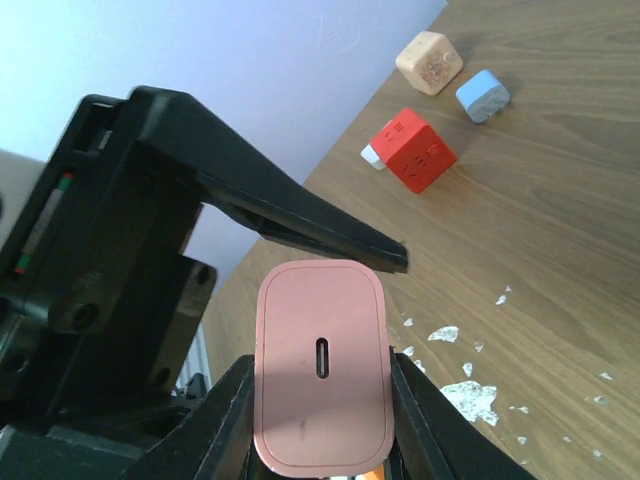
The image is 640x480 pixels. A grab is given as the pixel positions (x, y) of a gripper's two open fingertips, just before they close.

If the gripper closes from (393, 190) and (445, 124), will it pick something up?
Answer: Yes

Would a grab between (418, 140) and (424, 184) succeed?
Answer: No

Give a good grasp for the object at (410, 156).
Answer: [[385, 176], [440, 125]]

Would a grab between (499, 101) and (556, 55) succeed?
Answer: No

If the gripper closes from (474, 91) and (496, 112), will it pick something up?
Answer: Yes

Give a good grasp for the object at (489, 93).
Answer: [[459, 120], [512, 81]]

